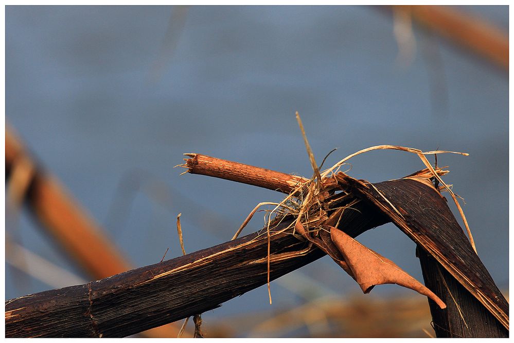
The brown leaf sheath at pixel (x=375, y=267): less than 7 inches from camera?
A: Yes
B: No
B
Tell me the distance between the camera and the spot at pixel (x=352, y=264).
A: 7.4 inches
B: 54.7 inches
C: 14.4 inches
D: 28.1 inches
C
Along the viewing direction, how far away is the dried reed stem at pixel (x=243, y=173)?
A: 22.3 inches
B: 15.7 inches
B
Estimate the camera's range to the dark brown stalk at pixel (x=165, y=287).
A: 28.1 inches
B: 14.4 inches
B
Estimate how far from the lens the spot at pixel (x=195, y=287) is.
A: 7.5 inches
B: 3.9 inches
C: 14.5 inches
C
